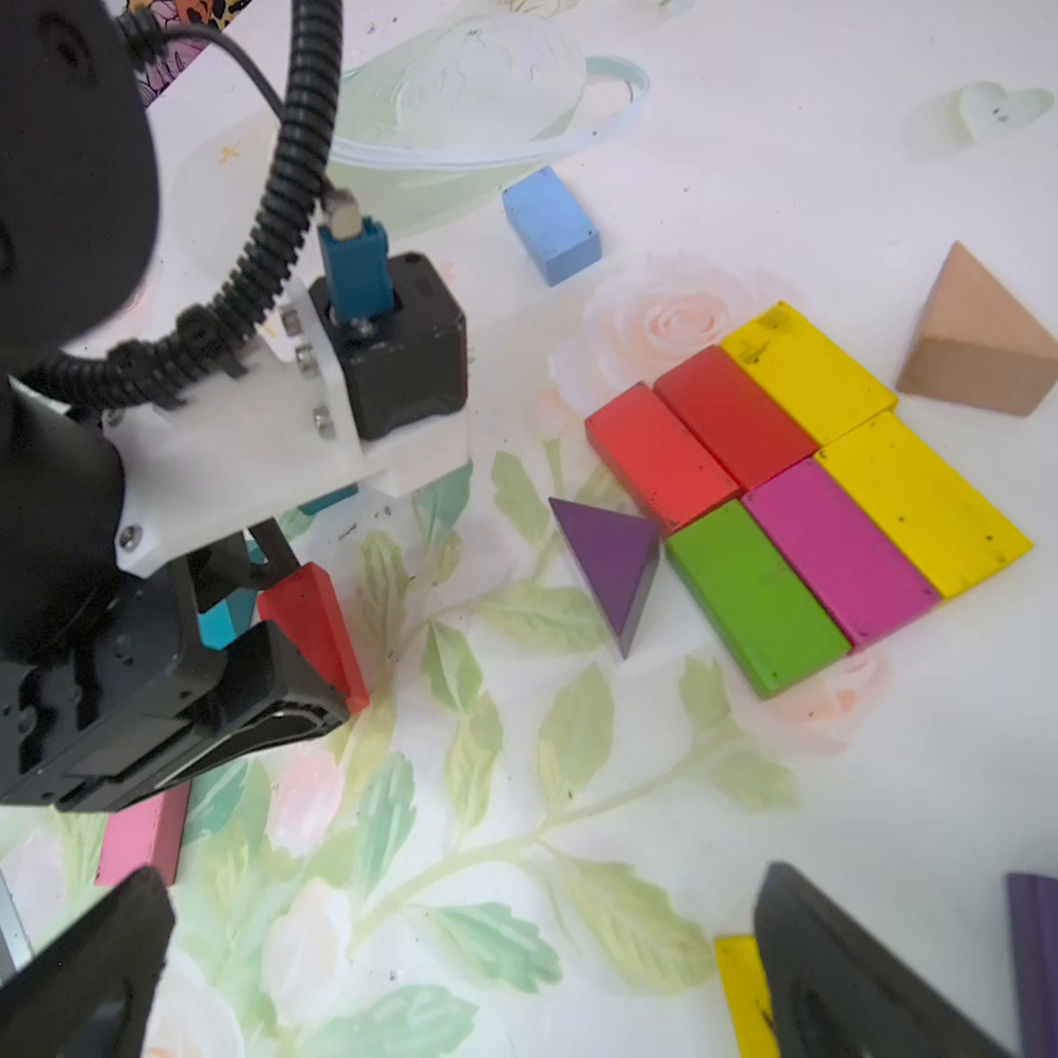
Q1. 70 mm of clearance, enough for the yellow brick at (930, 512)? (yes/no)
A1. Yes.

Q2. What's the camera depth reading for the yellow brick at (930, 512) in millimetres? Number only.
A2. 191

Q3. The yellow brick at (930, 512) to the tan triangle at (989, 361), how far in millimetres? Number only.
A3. 53

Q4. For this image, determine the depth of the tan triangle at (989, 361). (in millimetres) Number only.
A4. 197

